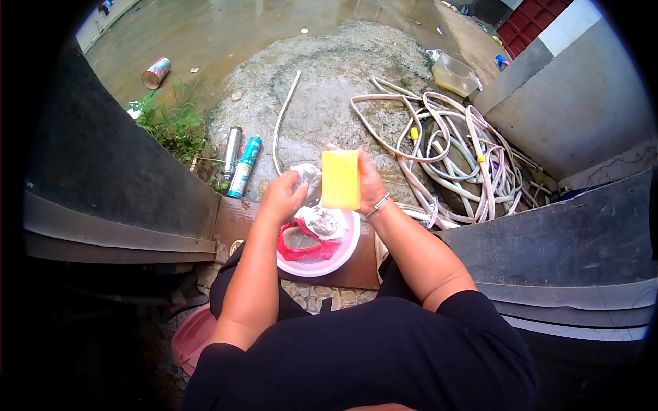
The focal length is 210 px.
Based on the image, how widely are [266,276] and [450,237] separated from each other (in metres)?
0.660

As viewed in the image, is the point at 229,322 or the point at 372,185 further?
the point at 372,185

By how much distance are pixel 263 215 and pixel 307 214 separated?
0.419 metres

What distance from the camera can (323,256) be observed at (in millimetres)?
760

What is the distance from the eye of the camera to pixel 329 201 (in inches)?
14.81

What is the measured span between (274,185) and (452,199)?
906mm

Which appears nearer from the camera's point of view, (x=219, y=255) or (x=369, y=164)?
(x=369, y=164)

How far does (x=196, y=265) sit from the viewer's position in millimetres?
672

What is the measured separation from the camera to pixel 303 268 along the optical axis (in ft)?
2.251

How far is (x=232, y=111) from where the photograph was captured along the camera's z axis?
2.949 feet

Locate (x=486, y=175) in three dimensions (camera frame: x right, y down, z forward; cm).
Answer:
(74.1, -19.6, 92.0)

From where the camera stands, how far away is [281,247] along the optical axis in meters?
0.712

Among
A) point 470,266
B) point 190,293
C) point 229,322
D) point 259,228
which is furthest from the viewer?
point 190,293

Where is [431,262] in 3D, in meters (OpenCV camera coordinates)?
(0.142, 0.083, 0.324)

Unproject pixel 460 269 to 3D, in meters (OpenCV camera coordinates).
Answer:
(0.199, 0.098, 0.316)

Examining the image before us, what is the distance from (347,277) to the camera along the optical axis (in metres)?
0.801

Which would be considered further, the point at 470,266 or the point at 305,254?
the point at 305,254

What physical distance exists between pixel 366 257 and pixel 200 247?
0.612 m

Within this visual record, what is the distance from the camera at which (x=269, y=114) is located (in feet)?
3.137

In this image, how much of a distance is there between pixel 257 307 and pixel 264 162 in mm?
760

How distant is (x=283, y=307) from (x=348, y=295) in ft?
1.315

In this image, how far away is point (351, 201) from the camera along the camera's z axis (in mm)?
365

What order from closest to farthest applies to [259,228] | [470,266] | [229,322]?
[229,322], [259,228], [470,266]
